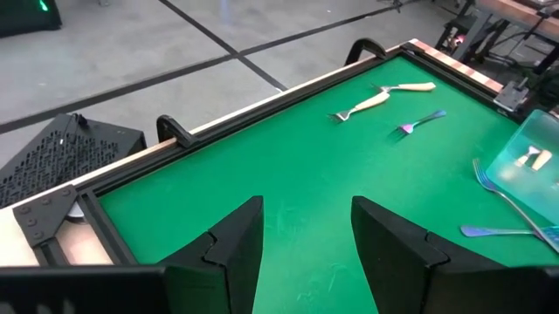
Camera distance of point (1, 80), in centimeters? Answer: Approximately 164.1 centimeters.
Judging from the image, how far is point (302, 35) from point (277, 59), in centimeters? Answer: Straight line: 59.6 centimeters.
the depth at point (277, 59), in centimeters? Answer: I'd say 232.9 centimeters.
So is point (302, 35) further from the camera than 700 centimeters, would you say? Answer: nope
